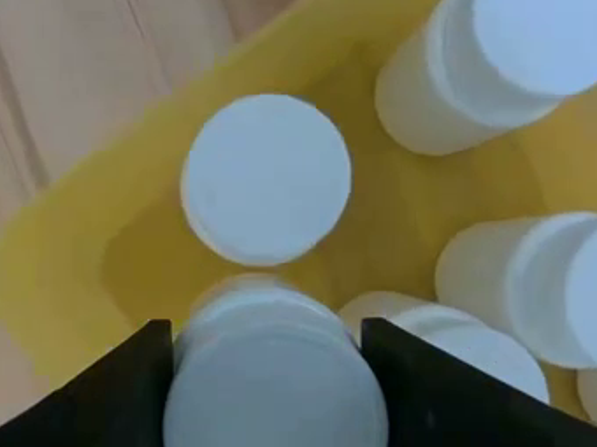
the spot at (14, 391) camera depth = 18.2 centimeters
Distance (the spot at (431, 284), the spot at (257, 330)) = 12.8 centimeters
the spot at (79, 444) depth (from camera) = 5.8 centimeters
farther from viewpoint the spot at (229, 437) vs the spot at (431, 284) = the spot at (431, 284)
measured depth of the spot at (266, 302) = 9.6 centimeters
